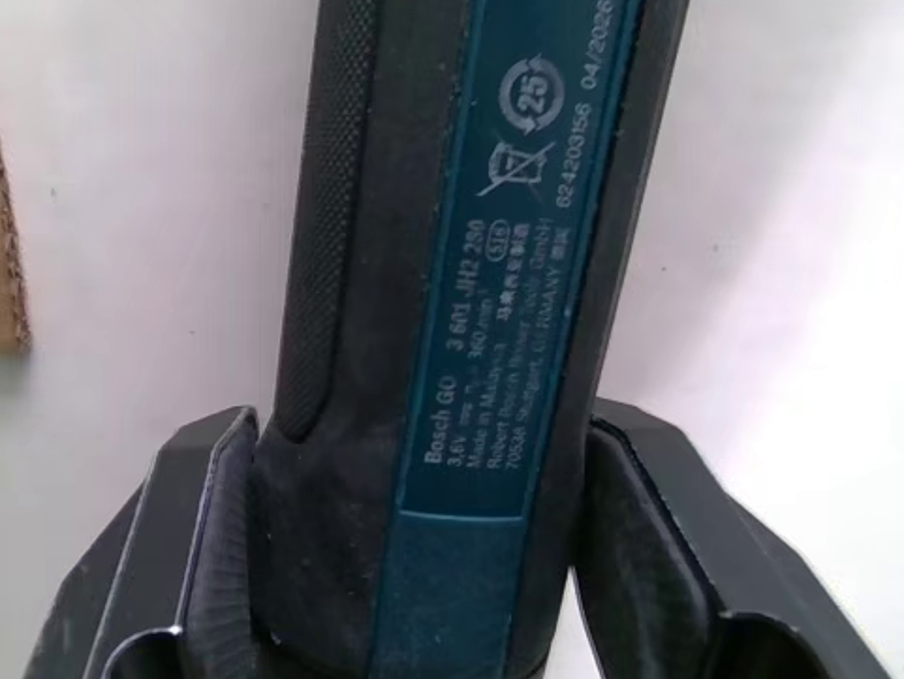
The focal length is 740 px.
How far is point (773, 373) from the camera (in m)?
0.104
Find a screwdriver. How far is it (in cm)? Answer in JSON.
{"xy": [493, 64], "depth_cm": 6.4}
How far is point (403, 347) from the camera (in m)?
0.071
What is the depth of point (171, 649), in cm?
6.0
